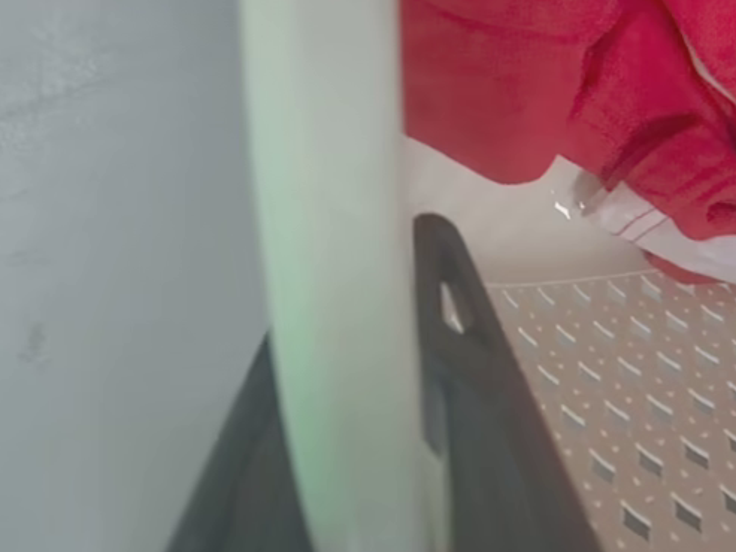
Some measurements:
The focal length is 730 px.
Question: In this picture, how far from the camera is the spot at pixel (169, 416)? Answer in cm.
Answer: The depth is 33.1 cm.

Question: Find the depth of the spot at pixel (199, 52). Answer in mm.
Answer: Estimated at 252 mm.

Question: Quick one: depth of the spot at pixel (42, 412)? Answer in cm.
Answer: Depth: 33.8 cm.

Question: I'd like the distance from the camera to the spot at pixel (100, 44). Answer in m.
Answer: Maybe 0.258 m.

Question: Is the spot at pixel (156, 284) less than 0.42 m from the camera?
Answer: yes

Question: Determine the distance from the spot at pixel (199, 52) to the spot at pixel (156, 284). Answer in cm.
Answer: I get 10.3 cm.

